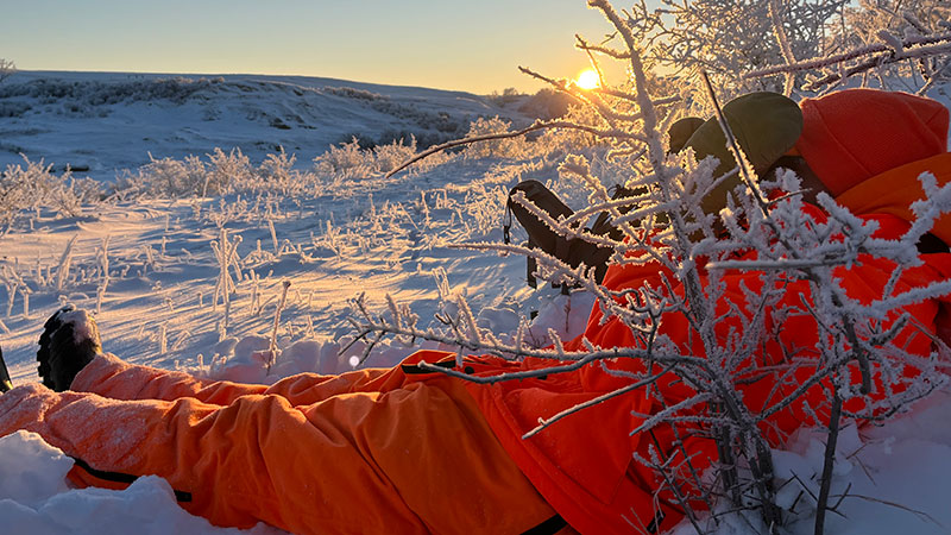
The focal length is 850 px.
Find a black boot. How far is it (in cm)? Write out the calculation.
Pixel: (67, 346)
Endpoints: (50, 388), (81, 310)
Size in the image = sqrt((81 - 50)^2 + (388 - 310)^2) = 84 px
Actual size: about 22.0 cm
Distance = focal length * actual size / size in the image = 850 * 22.0 / 84 = 222.6 cm
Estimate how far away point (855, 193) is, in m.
1.618
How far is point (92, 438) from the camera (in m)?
1.757
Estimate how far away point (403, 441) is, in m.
1.581
